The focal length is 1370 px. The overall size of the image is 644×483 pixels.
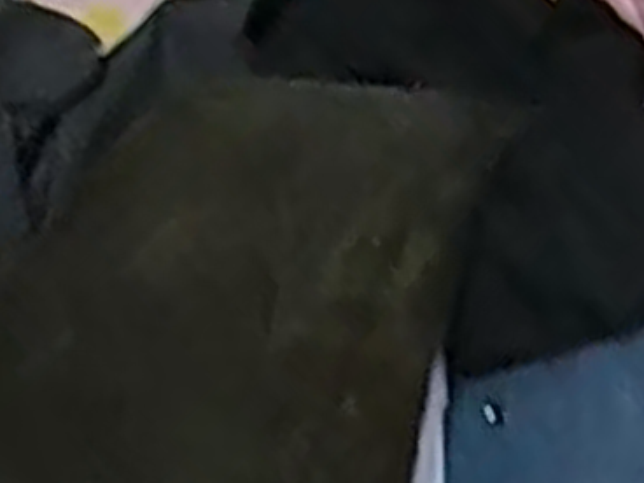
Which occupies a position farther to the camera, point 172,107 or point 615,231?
point 172,107

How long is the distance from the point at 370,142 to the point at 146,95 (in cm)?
15.6

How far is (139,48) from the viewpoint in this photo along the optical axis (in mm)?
841

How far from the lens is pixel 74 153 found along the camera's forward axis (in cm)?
78.2

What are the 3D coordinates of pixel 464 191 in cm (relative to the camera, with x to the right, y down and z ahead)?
(7.1, -2.5, 68.1)

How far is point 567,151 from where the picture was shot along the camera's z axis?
683 mm

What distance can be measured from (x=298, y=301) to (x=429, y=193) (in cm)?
9.4

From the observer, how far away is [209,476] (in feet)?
1.937

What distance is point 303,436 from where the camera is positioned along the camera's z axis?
1.922 ft

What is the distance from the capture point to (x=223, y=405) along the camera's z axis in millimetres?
610

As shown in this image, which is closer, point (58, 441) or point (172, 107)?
point (58, 441)

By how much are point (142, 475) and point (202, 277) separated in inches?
4.01

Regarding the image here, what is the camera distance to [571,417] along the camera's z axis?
0.631 metres

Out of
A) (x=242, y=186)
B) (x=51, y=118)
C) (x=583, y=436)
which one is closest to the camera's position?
(x=583, y=436)

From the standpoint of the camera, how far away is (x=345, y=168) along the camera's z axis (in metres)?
0.716

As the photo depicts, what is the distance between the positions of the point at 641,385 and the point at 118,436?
0.779 ft

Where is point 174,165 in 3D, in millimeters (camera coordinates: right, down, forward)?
(-79, -41, 740)

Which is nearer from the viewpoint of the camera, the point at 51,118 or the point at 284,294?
the point at 284,294

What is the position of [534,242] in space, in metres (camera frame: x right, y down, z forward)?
(0.104, 0.000, 0.663)

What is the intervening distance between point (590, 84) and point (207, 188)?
0.211m

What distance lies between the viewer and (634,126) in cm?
68.4

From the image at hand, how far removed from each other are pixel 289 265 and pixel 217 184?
82 millimetres

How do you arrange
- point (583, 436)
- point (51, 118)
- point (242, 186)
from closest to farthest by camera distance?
point (583, 436)
point (242, 186)
point (51, 118)
